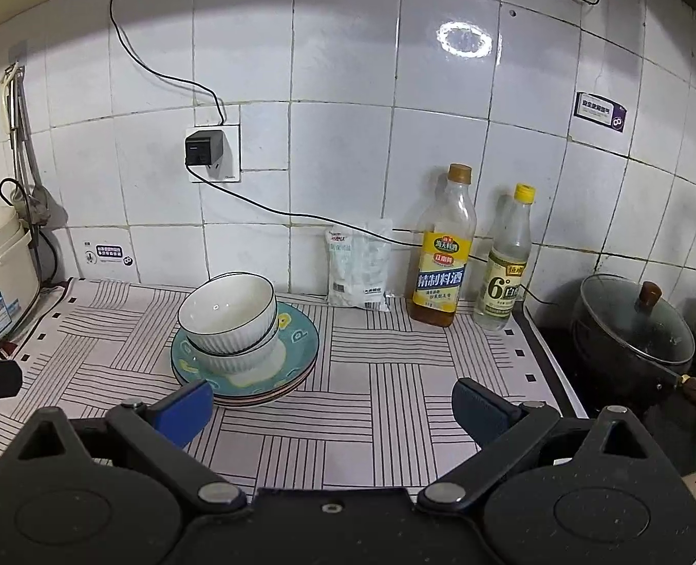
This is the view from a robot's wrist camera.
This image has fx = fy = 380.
distance from camera to the spot at pixel column 100, row 396: 43 centimetres
which farther the spot at pixel column 239, row 152 or the spot at pixel column 286, row 287: the spot at pixel column 286, row 287
distance the spot at pixel column 239, row 152 to the spot at pixel column 357, row 151: 18 centimetres
estimated depth of the spot at pixel column 439, row 161: 57 centimetres
distance camera to the spot at pixel column 508, row 158: 55 centimetres
